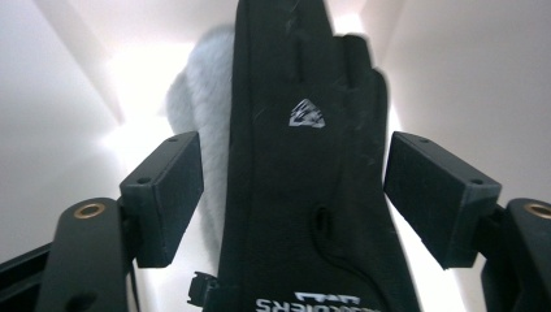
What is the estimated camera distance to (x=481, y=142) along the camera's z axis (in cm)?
19.9

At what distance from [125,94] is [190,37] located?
6.7cm

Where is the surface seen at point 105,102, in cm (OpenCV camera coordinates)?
(-12.4, -4.0, 20.4)

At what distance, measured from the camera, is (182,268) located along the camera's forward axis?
0.187 meters

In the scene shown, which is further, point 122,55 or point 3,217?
point 122,55

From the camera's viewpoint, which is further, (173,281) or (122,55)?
(122,55)

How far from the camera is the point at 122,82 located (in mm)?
215

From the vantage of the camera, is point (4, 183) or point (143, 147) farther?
point (143, 147)

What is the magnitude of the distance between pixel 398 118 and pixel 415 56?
0.052m

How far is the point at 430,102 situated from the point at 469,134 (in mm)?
37

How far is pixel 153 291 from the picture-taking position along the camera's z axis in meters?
0.181

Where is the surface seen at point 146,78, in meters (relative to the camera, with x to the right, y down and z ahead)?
(-0.101, -0.060, 0.218)

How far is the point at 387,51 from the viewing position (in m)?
0.242

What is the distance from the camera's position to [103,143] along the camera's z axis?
198 millimetres

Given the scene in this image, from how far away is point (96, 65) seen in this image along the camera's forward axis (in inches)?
7.93

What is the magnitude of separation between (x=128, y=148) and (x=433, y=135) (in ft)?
0.763

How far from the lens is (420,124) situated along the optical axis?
22.5 centimetres

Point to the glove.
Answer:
(302, 195)
